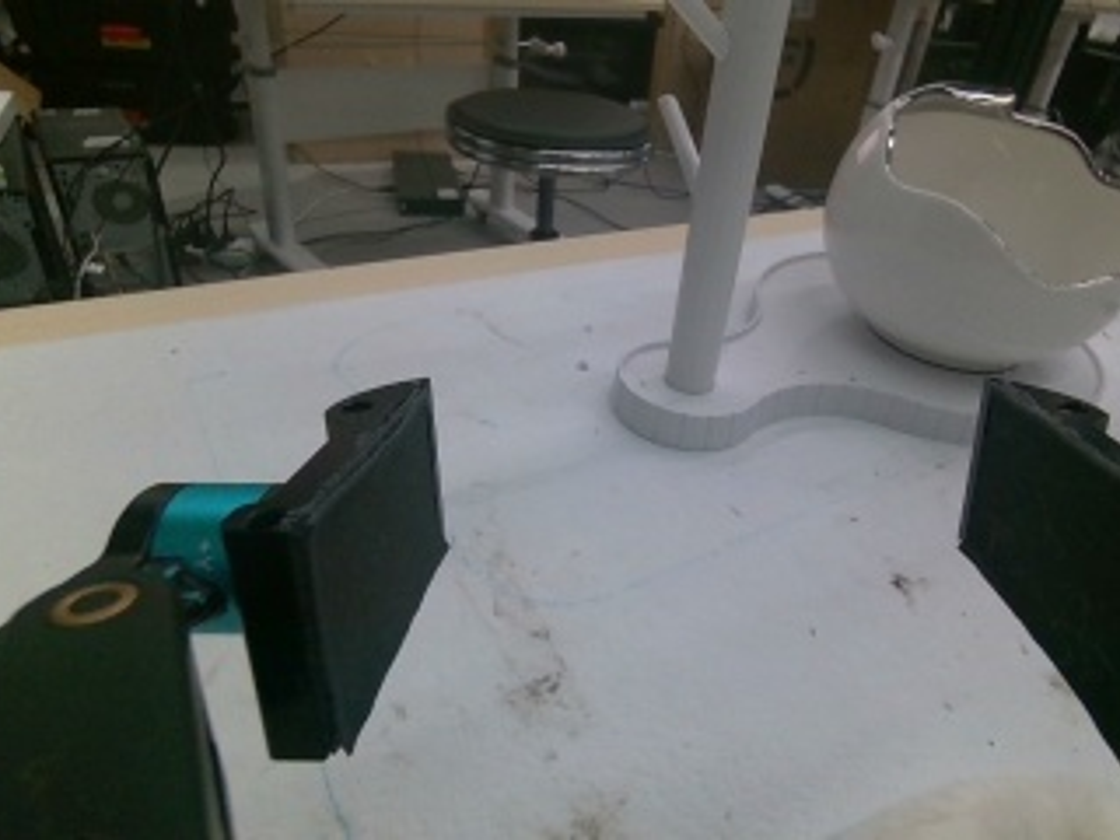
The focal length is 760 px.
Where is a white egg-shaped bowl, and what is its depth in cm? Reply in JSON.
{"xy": [985, 236], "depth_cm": 28.1}
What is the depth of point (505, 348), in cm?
33.6
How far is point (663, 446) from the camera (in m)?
0.290
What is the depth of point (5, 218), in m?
1.126
